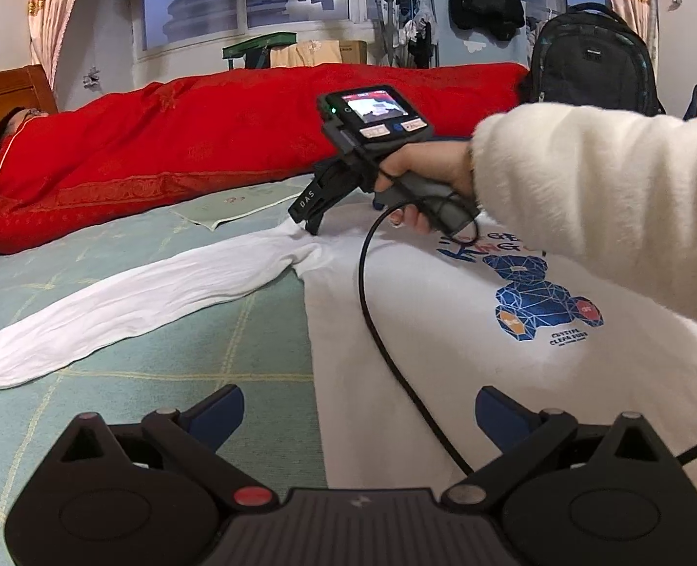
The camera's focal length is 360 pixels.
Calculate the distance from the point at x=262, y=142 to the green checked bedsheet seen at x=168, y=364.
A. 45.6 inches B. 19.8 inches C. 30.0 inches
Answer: B
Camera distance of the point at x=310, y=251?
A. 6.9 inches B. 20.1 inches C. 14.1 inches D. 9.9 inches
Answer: C
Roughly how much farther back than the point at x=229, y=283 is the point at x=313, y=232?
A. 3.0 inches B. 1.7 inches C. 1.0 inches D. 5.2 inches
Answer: A
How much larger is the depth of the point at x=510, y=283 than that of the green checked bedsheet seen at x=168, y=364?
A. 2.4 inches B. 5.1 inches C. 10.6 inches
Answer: A
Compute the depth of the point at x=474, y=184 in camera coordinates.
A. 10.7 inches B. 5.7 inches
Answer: A
